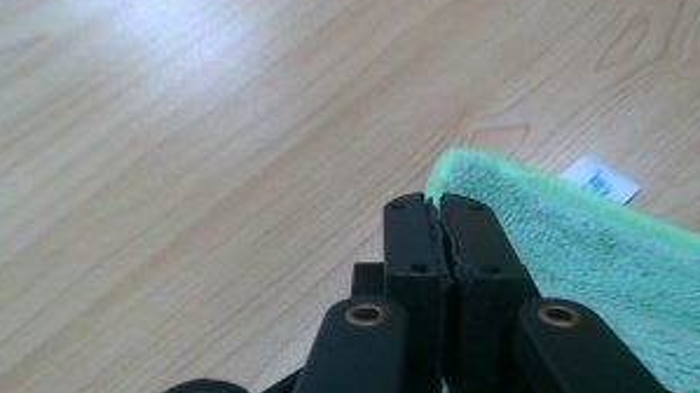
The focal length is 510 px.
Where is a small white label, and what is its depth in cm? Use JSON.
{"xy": [591, 174], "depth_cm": 17.0}
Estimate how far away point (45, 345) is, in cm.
15.3
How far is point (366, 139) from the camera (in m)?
0.180
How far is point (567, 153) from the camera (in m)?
0.174
